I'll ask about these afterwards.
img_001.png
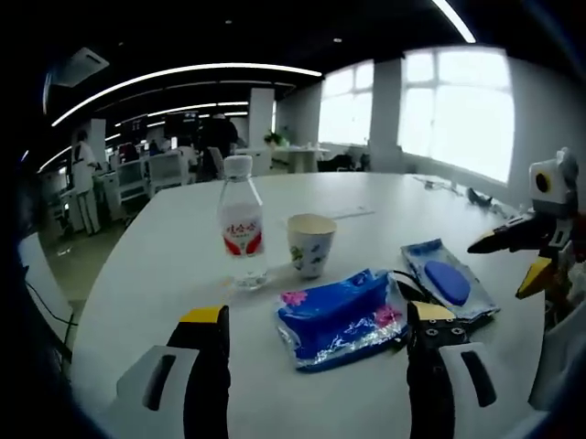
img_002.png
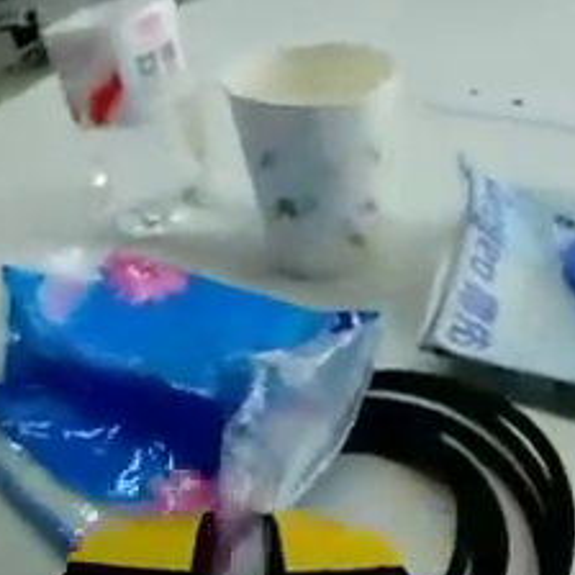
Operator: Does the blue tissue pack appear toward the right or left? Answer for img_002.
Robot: Left.
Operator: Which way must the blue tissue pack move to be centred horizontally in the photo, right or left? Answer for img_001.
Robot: Left.
